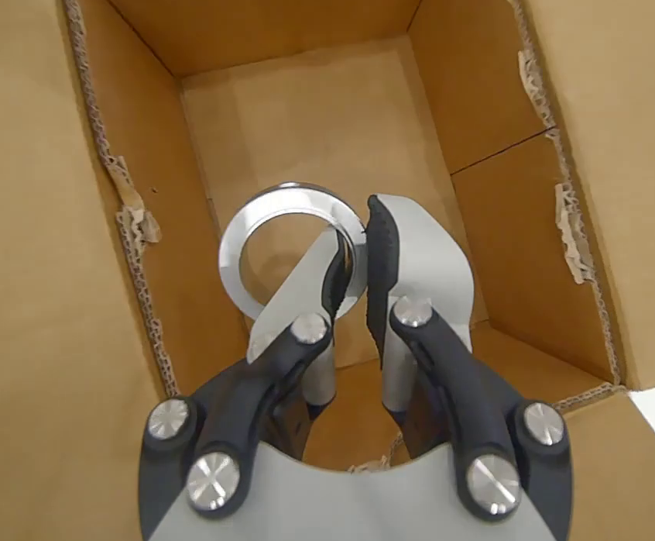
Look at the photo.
closer one (the surface at 94,35, the surface at 190,463): the surface at 190,463
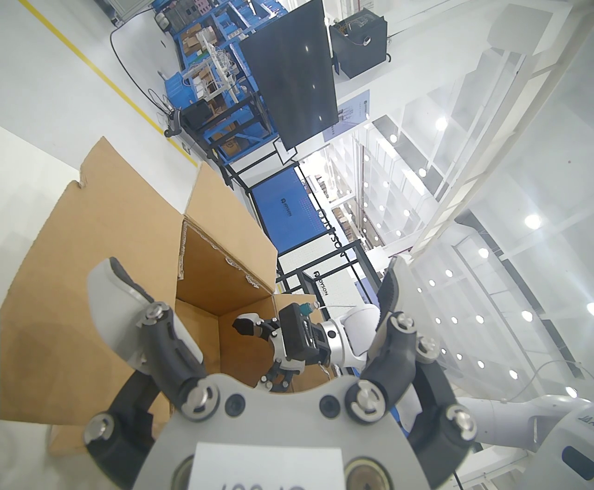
closer one (the surface at 345,62, the surface at 185,174): the surface at 185,174
